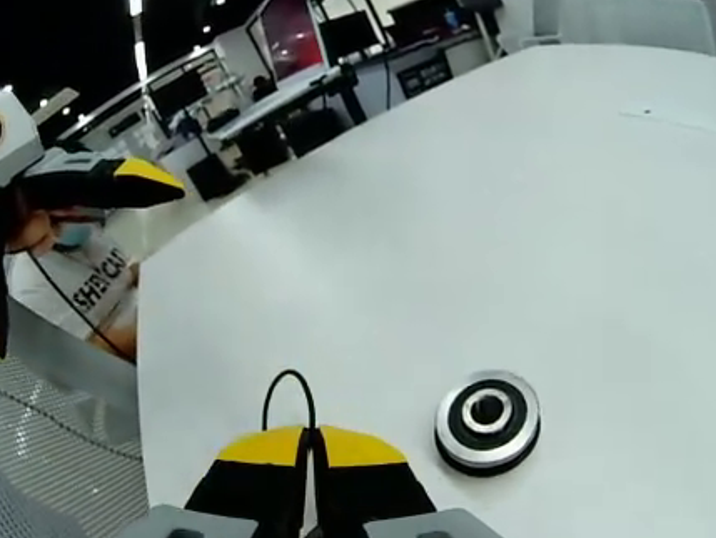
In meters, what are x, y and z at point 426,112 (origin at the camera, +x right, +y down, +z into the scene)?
(0.124, -0.265, 0.559)

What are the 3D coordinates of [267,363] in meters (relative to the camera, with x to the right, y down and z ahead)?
(-0.056, 0.061, 0.215)

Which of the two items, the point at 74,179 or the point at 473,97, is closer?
the point at 74,179

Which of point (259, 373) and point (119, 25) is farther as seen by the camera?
point (119, 25)

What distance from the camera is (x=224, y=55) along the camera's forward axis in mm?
4107

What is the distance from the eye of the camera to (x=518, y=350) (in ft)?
0.527

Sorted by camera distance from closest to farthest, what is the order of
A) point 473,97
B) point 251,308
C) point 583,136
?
point 251,308 < point 583,136 < point 473,97

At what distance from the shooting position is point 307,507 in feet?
0.422

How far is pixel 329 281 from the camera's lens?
0.874 feet

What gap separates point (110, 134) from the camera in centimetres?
368.0

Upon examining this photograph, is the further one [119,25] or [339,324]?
[119,25]

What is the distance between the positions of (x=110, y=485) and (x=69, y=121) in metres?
5.407

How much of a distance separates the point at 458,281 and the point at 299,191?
30.2cm

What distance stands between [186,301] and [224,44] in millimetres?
5211

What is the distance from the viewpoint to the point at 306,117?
232.9cm

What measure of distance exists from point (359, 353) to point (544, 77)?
0.623m

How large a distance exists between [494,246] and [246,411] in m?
0.190

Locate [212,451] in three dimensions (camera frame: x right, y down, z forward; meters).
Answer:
(-0.078, 0.105, 0.168)

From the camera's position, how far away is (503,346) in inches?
6.55

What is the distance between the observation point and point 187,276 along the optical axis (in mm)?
371

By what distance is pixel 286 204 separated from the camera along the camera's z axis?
0.437 meters

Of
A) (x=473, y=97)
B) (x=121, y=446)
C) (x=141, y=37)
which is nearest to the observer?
(x=121, y=446)

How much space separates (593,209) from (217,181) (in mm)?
3722
